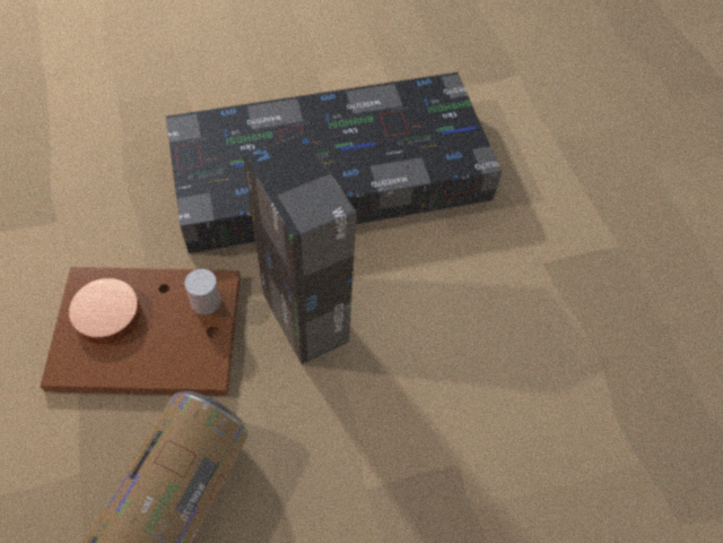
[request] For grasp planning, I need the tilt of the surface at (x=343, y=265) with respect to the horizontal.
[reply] Roughly 90°
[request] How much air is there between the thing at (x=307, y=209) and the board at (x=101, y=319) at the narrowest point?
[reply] Roughly 1.8 centimetres
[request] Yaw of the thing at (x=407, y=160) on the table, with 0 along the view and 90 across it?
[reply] Roughly 73°
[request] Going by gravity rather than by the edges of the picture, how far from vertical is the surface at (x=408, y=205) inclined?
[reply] Roughly 0°
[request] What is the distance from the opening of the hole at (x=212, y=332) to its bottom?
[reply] Roughly 0.4 centimetres
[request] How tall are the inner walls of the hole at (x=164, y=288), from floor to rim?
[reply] Roughly 0.6 centimetres
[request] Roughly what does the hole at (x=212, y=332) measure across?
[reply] Roughly 0.9 centimetres
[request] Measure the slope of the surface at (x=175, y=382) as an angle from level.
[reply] Roughly 2°
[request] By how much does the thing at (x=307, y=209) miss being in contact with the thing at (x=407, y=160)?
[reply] Roughly 3.7 centimetres
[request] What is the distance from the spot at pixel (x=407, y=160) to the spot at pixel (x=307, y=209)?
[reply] Roughly 19.1 centimetres
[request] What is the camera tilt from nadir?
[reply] Roughly 32°
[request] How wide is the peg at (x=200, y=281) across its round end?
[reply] Roughly 2.1 centimetres
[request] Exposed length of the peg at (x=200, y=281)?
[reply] Roughly 2.7 centimetres
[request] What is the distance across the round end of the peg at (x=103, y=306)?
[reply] Roughly 4.6 centimetres
